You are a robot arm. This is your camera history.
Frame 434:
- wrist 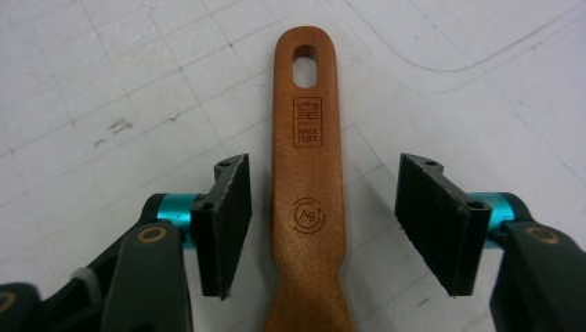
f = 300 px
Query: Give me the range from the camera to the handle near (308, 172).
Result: The distance from the camera to the handle near (308, 172) is 10 cm.
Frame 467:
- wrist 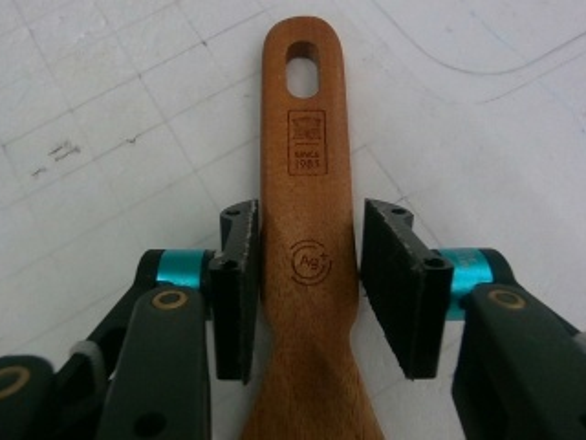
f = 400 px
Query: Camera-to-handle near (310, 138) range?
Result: The distance between the camera and the handle near (310, 138) comes out to 11 cm.
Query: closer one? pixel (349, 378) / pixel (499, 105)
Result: From the camera's viewpoint, the closer of pixel (349, 378) and pixel (499, 105) is pixel (349, 378).
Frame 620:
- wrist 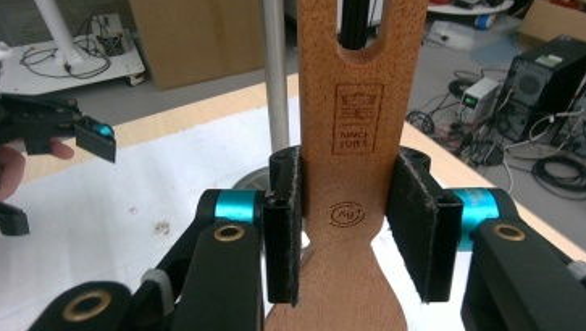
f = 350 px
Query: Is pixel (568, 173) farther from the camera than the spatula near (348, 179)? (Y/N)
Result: Y
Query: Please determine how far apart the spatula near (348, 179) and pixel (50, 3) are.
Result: distance from the spatula near (348, 179) to pixel (50, 3) is roughly 217 cm
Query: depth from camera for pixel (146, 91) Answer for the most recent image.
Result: The z-distance from the camera to pixel (146, 91) is 186 cm.
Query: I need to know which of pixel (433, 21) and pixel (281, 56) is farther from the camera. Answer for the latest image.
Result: As for pixel (433, 21) and pixel (281, 56), the farther away is pixel (433, 21).
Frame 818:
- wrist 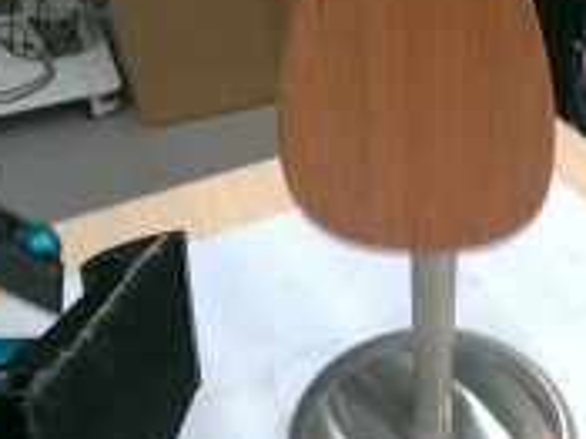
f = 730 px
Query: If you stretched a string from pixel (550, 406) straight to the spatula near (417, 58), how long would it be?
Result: The straight-line distance between pixel (550, 406) and the spatula near (417, 58) is 25 cm.
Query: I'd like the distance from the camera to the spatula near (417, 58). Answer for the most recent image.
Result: The range from the camera to the spatula near (417, 58) is 18 cm.
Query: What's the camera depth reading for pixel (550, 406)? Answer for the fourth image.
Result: From where the picture was taken, pixel (550, 406) is about 36 cm away.
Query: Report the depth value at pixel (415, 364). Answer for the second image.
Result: Looking through the camera, pixel (415, 364) is about 7 cm away.
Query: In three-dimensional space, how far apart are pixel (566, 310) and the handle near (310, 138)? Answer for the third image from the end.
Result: Measured point to point, pixel (566, 310) and the handle near (310, 138) are 8 cm apart.
